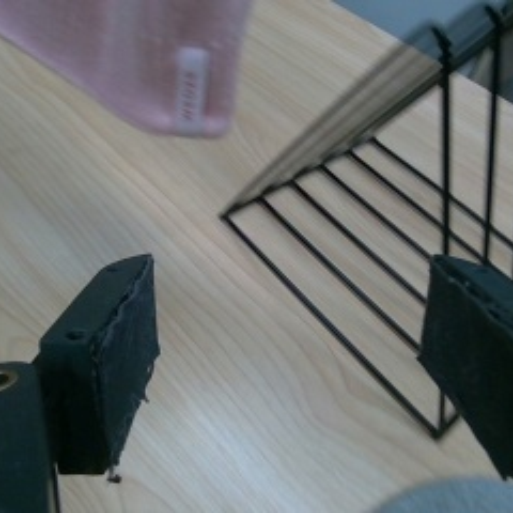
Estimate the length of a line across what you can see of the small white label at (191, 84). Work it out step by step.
True size ≈ 3.3 cm
Endpoints: (189, 134), (194, 48)
Size in pixels = √((194 − 189)² + (134 − 48)²) = 86 px
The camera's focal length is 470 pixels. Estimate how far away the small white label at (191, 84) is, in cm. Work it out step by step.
Depth = focal length × true size / size in pixels = 470 × 3.3 / 86 = 18.0 cm
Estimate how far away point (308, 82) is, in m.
0.437
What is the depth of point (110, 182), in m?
0.336
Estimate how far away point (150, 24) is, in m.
0.177
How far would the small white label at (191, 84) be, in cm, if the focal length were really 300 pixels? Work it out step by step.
Depth = focal length × true size / size in pixels = 300 × 3.3 / 86 = 11.5 cm
